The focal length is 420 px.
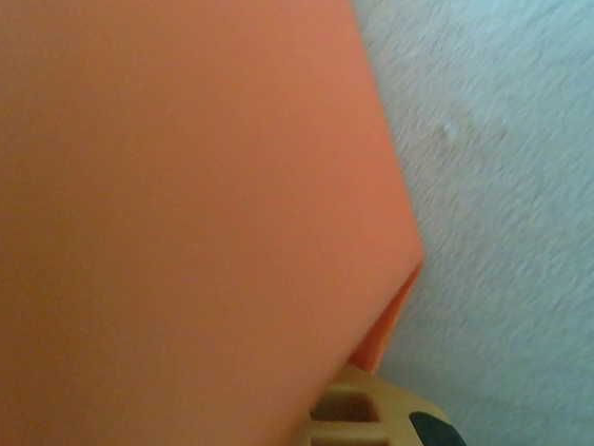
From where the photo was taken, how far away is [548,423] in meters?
0.070

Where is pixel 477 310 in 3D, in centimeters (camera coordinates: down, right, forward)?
(1.5, 3.1, 7.2)

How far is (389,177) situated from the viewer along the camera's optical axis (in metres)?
0.071

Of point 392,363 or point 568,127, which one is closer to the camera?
point 568,127

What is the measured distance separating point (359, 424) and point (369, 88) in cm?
5.4

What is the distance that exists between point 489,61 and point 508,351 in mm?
47

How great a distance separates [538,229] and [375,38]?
0.041 m

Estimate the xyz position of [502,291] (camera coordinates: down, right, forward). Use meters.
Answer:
(0.011, 0.034, 0.069)

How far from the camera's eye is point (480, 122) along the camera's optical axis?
2.59 inches

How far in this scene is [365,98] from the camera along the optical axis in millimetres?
70

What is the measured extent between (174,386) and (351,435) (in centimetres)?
2.9

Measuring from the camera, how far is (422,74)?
6.8cm

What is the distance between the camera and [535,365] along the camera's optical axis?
6.9cm

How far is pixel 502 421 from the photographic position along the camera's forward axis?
0.073m

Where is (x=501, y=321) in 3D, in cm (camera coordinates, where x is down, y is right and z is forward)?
(1.6, 3.4, 7.0)

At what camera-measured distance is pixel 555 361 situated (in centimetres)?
6.7

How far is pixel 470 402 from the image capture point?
7.6 cm

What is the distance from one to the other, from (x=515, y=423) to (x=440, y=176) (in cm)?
4.4

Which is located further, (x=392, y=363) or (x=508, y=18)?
(x=392, y=363)
